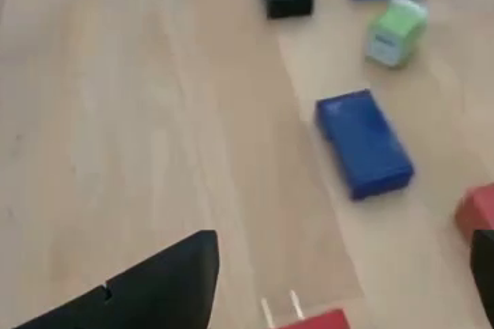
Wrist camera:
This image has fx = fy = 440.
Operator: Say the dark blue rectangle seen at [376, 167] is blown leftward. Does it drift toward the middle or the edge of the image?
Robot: the middle
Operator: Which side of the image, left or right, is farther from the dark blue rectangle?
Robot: left
